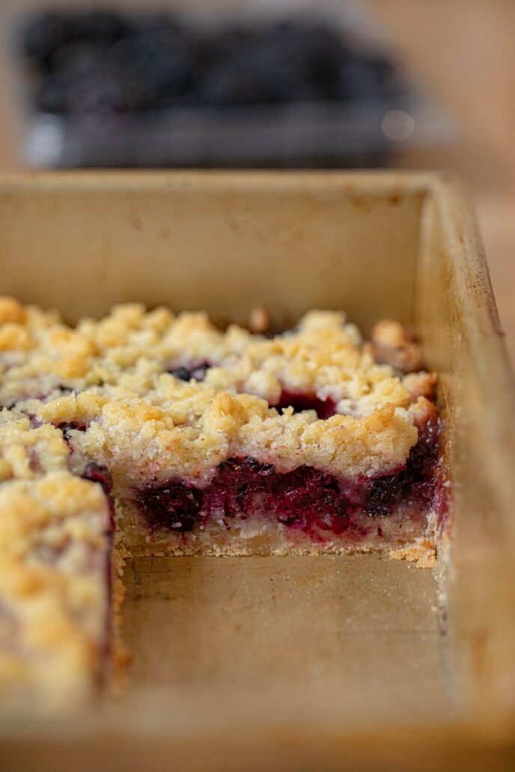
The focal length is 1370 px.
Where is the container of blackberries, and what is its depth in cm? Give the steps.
Position in the image: (210, 90)
Endpoints: (25, 81), (423, 99)
Span in pixels = √((423 − 25)² + (99 − 81)²) = 398 px
Actual span ≈ 17.0 cm
Depth = focal length × actual span / span in pixels = 1370 × 17.0 / 398 = 58.5 cm
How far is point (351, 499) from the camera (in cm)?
42.2
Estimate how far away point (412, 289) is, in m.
0.469
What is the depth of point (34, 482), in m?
0.394
